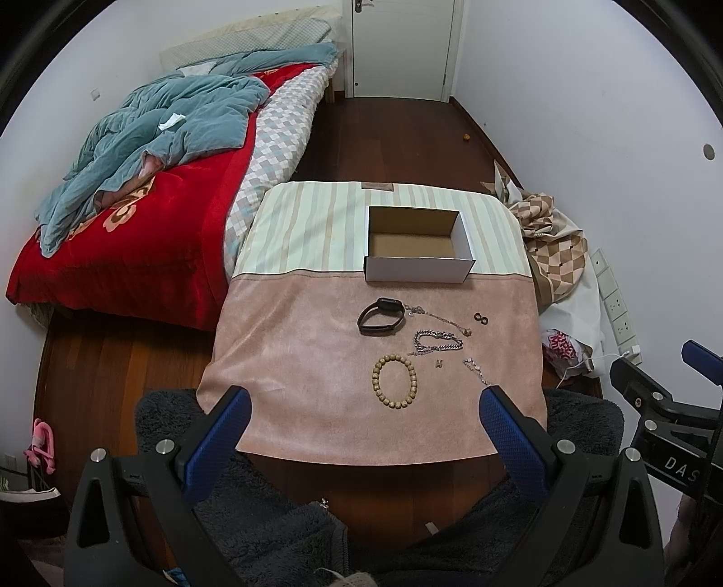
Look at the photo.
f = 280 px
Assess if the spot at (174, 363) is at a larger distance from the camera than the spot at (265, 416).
yes
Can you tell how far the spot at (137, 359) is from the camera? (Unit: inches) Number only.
33.2
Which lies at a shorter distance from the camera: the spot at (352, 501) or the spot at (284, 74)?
spot at (352, 501)
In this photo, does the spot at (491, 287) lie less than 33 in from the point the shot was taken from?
yes
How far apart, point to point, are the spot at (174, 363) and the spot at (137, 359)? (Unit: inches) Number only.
8.5
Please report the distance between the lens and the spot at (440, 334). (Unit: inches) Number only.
17.2
